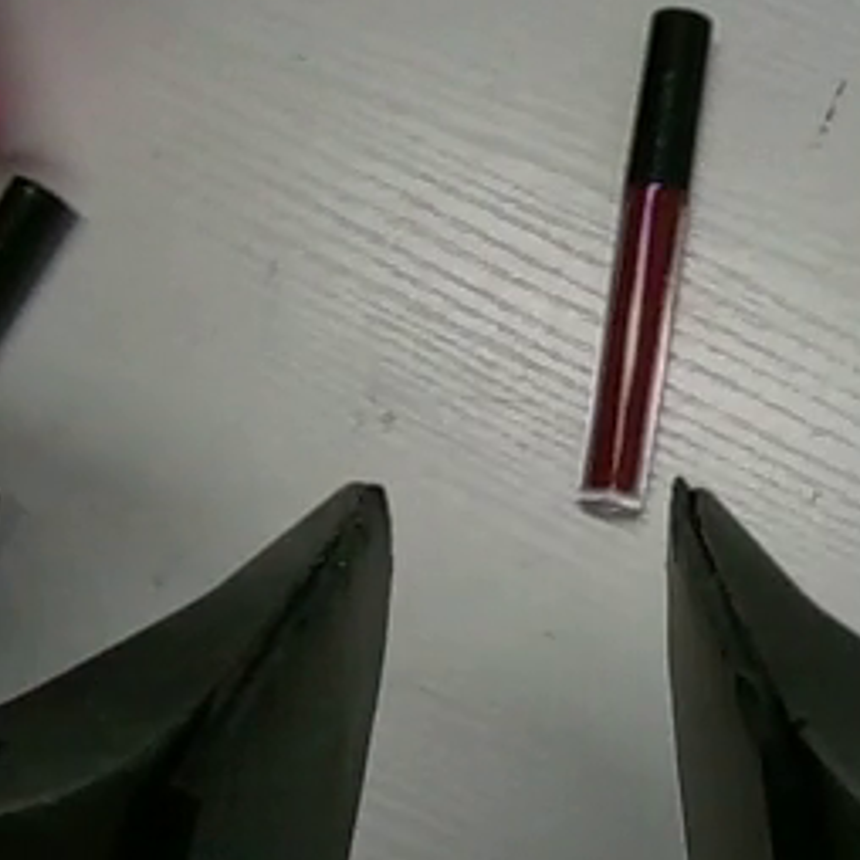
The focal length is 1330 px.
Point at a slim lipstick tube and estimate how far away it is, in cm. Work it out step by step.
Pixel: (668, 113)
Opposite edges: (609, 514), (684, 11)
Apparent size = √((684 − 609)² + (514 − 11)²) = 509 px
Actual size ≈ 10.5 cm
Distance = focal length × actual size ÷ apparent size = 1330 × 10.5 ÷ 509 = 27.4 cm
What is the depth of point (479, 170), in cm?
28.4
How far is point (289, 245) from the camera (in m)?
0.285
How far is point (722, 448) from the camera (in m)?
0.271
